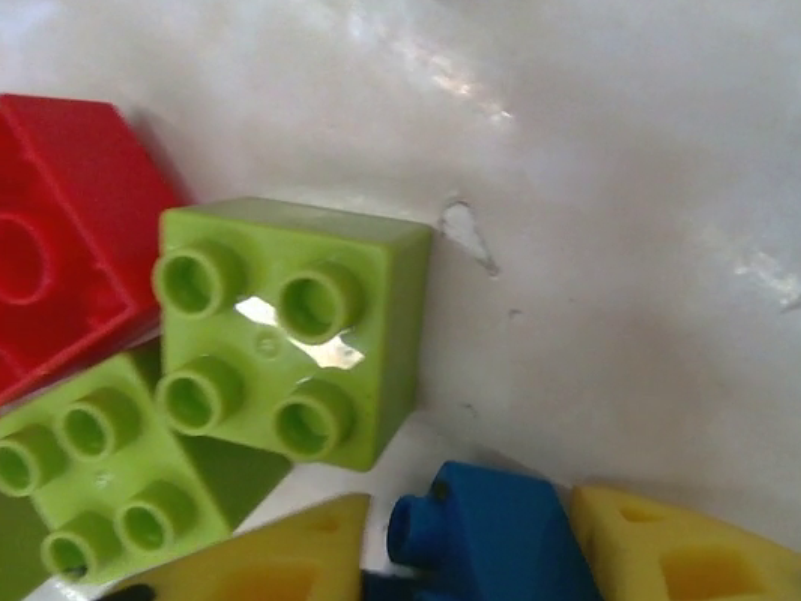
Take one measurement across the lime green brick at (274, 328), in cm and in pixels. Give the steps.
Real span ≈ 3.5 cm
Edges: (162, 313), (418, 349)
Apparent span = √((418 − 162)² + (349 − 313)²) = 259 px
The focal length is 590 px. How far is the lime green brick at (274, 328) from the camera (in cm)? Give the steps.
Depth = focal length × real span ÷ apparent span = 590 × 3.5 ÷ 259 = 8.0 cm
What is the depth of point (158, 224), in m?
0.085
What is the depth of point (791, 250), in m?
0.079
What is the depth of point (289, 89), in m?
0.088
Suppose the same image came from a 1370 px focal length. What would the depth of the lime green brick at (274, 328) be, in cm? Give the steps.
Depth = focal length × real span ÷ apparent span = 1370 × 3.5 ÷ 259 = 18.5 cm
